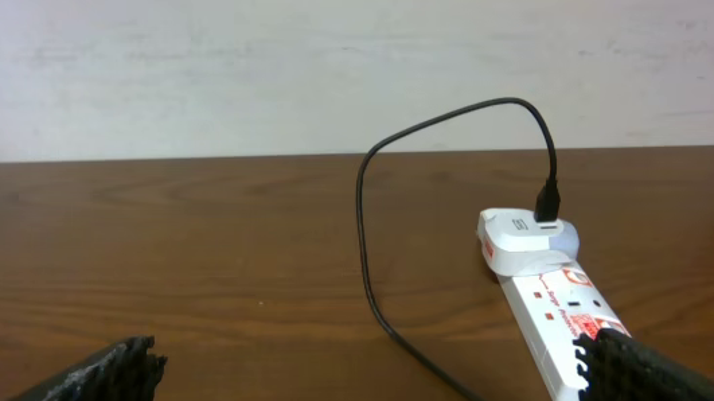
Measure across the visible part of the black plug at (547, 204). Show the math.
Physical span ≈ 3.6 cm
Edges: (544, 221), (552, 178)
Span in pixels = √((552 - 544)² + (221 - 178)²) = 44 px
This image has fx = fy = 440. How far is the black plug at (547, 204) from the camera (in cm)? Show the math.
Distance = focal length · physical span / span in pixels = 440 · 3.6 / 44 = 36.0 cm
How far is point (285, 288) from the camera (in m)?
0.371
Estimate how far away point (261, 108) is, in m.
0.587
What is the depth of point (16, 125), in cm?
59.9
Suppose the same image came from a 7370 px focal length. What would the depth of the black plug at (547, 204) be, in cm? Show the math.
Distance = focal length · physical span / span in pixels = 7370 · 3.6 / 44 = 603.0 cm
